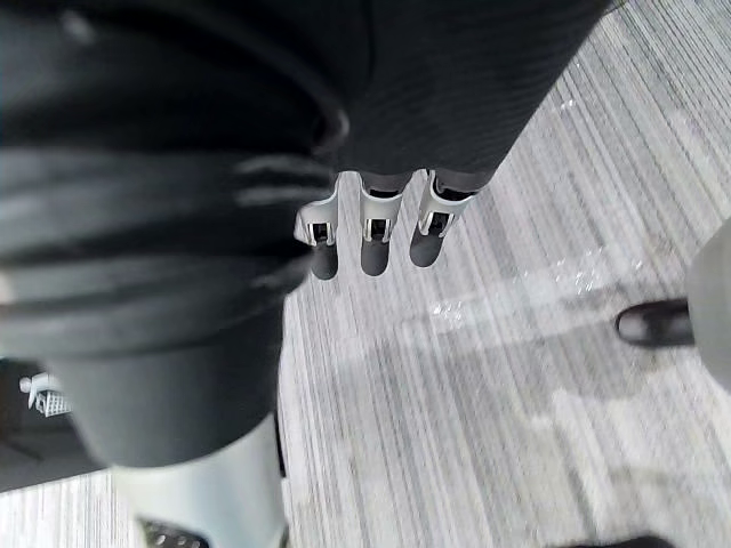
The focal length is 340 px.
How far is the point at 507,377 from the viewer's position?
1.684ft

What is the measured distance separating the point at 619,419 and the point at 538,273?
0.721ft

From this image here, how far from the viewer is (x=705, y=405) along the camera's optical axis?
0.412 meters

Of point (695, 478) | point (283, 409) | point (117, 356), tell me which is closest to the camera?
point (117, 356)

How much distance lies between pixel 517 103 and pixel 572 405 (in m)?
0.521

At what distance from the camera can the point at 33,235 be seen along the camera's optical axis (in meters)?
0.040

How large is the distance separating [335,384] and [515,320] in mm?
328

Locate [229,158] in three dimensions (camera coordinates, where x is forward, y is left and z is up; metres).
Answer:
(0.045, 0.017, 0.017)

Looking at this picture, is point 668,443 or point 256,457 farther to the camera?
point 668,443

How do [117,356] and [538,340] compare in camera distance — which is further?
[538,340]

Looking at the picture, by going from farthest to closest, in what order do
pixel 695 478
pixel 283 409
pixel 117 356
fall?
pixel 283 409 → pixel 695 478 → pixel 117 356

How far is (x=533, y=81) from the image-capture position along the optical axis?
2.59 inches

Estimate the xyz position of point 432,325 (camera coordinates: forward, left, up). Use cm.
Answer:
(57.6, -12.7, -6.1)

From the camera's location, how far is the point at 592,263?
498mm

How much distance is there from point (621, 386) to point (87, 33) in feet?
1.927

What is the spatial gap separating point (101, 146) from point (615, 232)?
60.9 cm

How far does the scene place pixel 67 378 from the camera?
48 mm

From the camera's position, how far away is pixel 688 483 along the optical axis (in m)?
0.404

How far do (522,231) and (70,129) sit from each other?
0.593m

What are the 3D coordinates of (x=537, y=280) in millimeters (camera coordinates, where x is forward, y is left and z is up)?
(524, -276, 14)

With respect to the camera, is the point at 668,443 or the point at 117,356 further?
the point at 668,443

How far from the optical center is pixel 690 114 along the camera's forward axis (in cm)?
47.5

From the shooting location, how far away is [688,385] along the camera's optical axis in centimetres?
42.4
